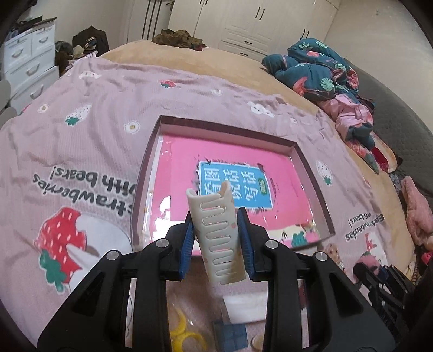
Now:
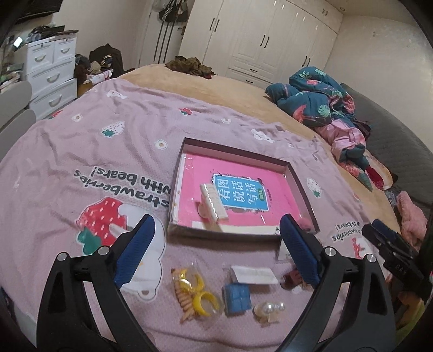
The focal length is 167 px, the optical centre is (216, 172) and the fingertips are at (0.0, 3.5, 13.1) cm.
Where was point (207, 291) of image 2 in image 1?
[191, 332]
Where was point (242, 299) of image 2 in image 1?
[237, 339]
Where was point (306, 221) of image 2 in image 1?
[317, 219]
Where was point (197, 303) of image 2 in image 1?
[179, 349]
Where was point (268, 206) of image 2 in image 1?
[271, 202]
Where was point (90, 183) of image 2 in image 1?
[48, 189]
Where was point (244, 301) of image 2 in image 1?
[239, 341]
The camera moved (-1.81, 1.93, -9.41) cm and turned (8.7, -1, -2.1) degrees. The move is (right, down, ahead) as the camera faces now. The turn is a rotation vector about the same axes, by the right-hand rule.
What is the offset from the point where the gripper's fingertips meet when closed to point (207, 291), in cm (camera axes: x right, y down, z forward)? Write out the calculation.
Match in image 1: (191, 332)
Lens distortion: too large to triangulate
Depth: about 17.6 cm
Right of the camera: about -1.1 cm
Down from the camera: about 15.5 cm
Offset = (right, down, depth) - fingertips = (-1.1, 15.5, 17.6) - (0.0, 3.5, 13.1) = (-1.1, 12.0, 4.5) cm
Would closing now pinch that exact spot? no
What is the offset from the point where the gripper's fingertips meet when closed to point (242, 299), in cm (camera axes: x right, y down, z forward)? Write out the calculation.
Match in image 1: (237, 339)
Lens distortion: too large to triangulate
Depth: about 17.2 cm
Right of the camera: about 3.5 cm
Down from the camera: about 16.8 cm
Offset = (right, down, depth) - fingertips = (3.5, 16.8, 17.2) - (0.0, 3.5, 13.1) = (3.5, 13.3, 4.1) cm
Would closing now pinch that exact spot? no
